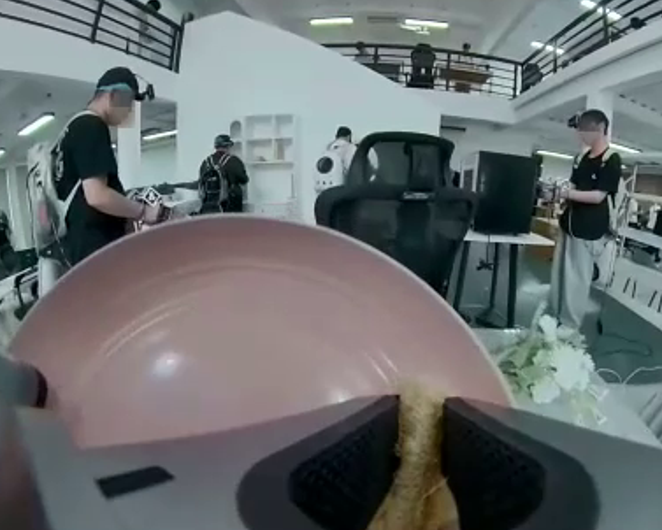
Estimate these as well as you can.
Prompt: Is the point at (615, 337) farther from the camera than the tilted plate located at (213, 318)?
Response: yes

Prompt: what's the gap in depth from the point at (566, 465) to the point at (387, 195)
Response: approx. 63.4 centimetres

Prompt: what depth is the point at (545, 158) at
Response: approx. 409.4 centimetres

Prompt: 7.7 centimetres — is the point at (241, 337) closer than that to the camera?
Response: no

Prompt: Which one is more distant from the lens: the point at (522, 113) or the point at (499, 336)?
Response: the point at (522, 113)

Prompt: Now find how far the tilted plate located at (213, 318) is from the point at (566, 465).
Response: approx. 17.9 centimetres

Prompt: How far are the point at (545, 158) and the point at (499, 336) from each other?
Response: approx. 595.6 centimetres

